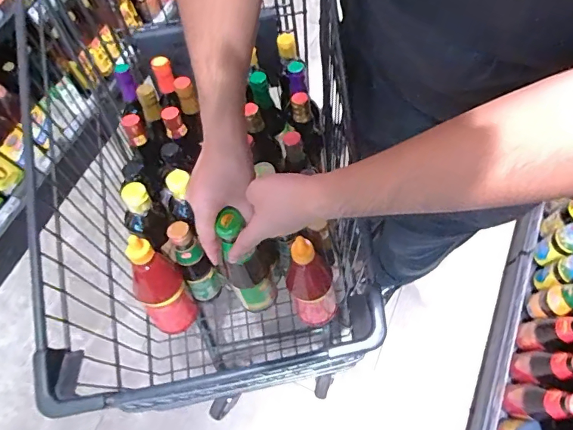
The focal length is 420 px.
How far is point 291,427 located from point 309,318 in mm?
543

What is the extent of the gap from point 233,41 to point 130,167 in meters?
0.34

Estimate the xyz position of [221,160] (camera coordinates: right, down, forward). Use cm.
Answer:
(-6.5, -5.6, 43.2)

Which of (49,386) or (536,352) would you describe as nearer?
(49,386)

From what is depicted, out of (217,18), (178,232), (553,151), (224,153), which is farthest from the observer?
(178,232)

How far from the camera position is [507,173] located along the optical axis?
24.5cm

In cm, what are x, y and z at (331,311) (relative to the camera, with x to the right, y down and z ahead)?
(7.8, 16.2, 73.4)

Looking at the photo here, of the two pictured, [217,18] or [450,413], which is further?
[450,413]

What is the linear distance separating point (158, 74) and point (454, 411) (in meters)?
1.05

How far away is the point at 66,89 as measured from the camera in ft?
3.93

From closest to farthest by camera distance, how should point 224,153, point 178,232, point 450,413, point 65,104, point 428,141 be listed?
point 428,141 → point 224,153 → point 178,232 → point 450,413 → point 65,104

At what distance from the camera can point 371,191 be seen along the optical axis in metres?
0.33

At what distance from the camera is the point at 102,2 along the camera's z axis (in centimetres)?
118.8

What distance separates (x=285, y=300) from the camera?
772 mm

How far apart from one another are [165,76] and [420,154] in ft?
1.92

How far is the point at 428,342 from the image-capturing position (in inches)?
46.63

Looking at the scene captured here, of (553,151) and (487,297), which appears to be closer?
(553,151)

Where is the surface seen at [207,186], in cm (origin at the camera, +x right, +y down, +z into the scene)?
(-8.1, -3.1, 44.8)

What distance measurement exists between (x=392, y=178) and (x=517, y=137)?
3.86 inches

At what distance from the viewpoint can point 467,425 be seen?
1060 mm

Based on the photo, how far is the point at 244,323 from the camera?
758 millimetres

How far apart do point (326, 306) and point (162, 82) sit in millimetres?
493

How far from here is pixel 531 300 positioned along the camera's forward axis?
0.98m
